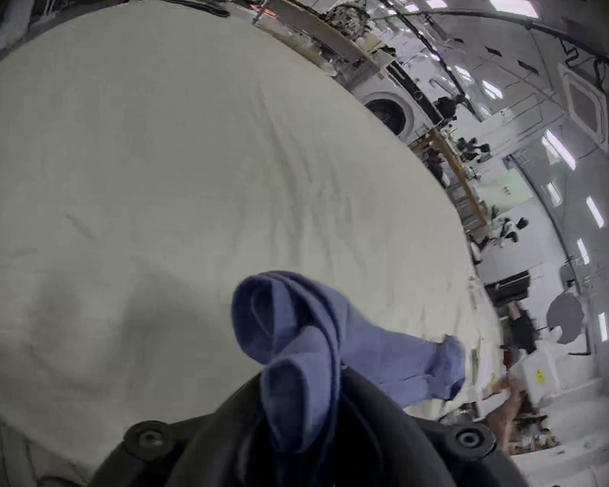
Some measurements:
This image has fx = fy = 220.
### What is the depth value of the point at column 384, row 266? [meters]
Somewhere near 0.385 m.

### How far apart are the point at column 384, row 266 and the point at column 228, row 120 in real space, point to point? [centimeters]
Somewhere around 35.4 cm.

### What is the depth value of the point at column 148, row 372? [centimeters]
Depth: 11.8 cm.

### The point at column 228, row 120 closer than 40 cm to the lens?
yes

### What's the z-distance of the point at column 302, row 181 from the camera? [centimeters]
31.9 cm, roughly.

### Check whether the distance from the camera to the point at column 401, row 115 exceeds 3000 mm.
no

